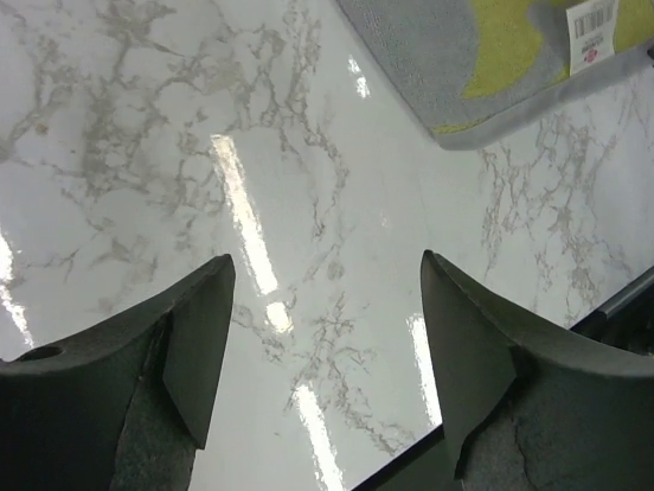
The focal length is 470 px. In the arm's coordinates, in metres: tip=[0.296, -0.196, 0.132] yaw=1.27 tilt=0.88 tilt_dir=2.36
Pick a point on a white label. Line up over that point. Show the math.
White label: at (592, 19)
Where the gripper would land: (218, 219)
Offset right in the image ≈ 0.208 m
Offset up in the image ≈ 0.114 m
Image right, in the arm's axes = (cos(yaw), sin(yaw)) = (cos(1.27), sin(1.27)) = (0.296, 0.955)
Image up, in the arm's axes = (-sin(yaw), cos(yaw)) = (-0.955, 0.296)
Move = offset right × image right + offset up × image up = 0.208 × (0.296, 0.955) + 0.114 × (-0.955, 0.296) = (-0.047, 0.232) m
New position = tip + move = (0.296, -0.196) + (-0.047, 0.232) = (0.249, 0.036) m
Distance to move = √((-0.047)² + 0.232²) = 0.237 m
Lined up already (within 0.02 m)? 0.237 ≥ 0.02, so no
